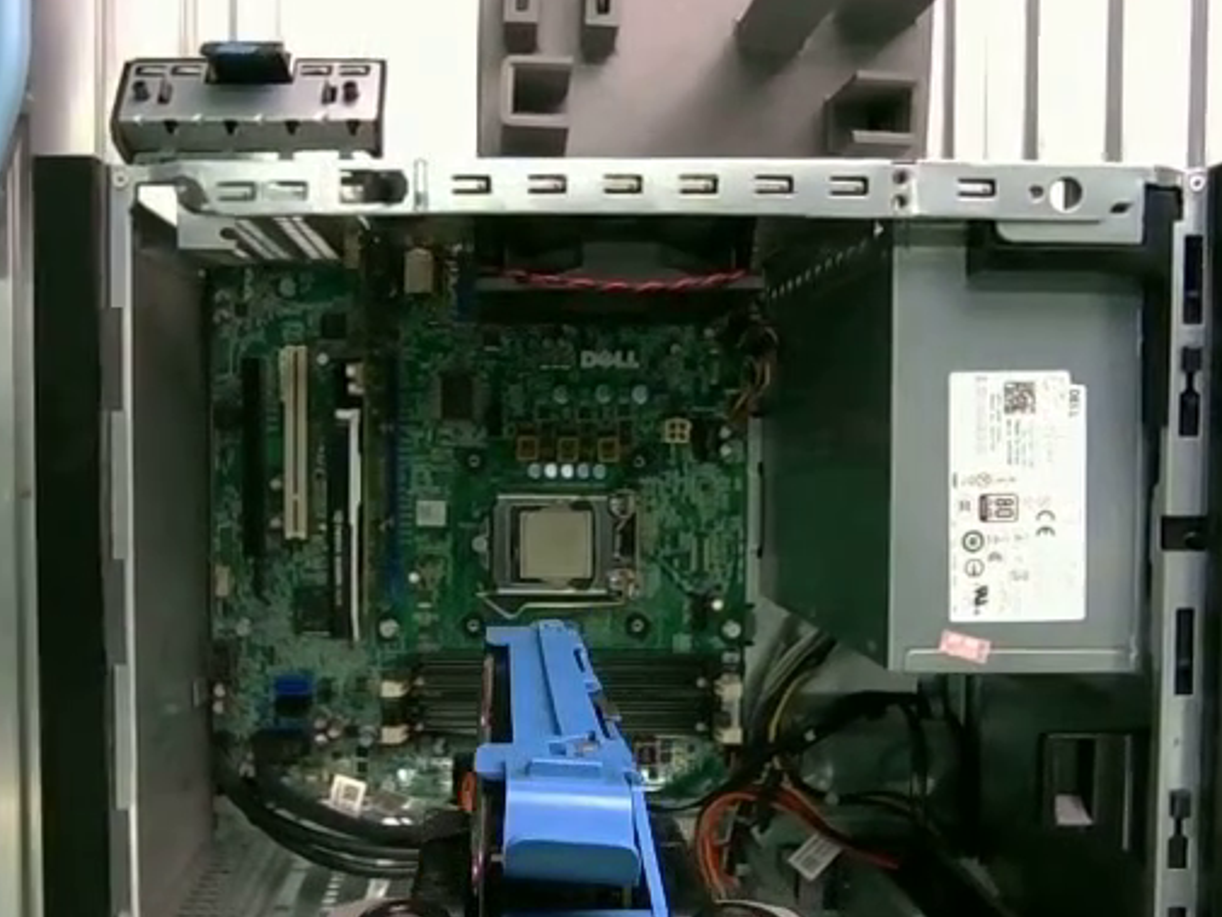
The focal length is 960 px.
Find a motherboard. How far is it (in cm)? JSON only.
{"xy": [434, 473], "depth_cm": 43.5}
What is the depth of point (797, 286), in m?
0.389
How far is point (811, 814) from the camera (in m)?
0.399
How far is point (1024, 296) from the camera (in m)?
0.293
